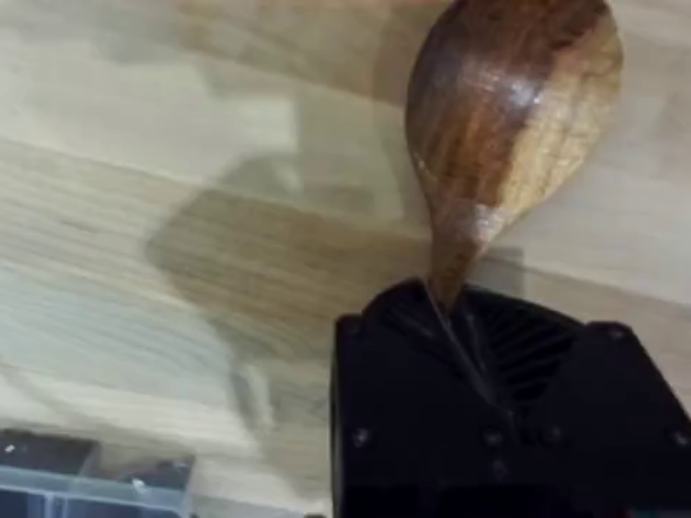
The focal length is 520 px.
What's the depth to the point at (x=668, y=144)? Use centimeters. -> That's 20.9 centimeters.
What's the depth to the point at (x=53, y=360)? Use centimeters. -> That's 21.0 centimeters.
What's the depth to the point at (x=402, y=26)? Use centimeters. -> That's 18.8 centimeters.
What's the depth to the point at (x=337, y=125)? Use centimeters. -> That's 19.5 centimeters.
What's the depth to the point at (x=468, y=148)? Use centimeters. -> That's 17.7 centimeters.
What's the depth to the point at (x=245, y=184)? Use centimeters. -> That's 19.7 centimeters.
